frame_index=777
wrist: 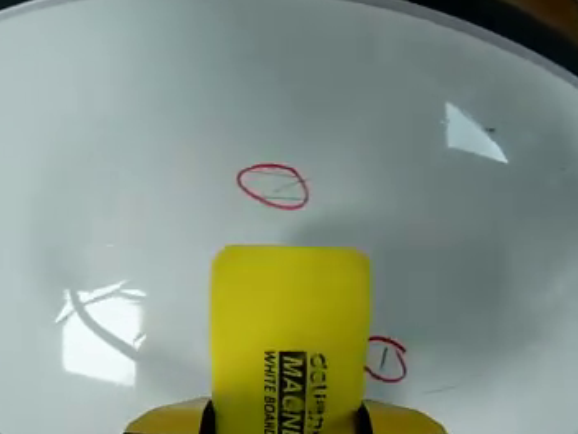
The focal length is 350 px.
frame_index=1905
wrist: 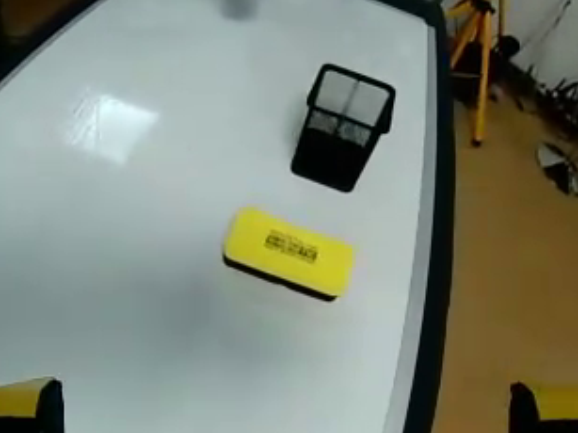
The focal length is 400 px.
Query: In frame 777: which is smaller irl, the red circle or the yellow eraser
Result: The red circle.
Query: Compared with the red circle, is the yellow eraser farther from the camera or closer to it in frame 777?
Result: Closer.
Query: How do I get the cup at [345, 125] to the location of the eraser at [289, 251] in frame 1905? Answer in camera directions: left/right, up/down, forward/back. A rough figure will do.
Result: 5 centimeters to the left; 11 centimeters down; 0 centimeters back.
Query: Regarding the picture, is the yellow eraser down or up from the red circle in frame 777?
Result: Down.
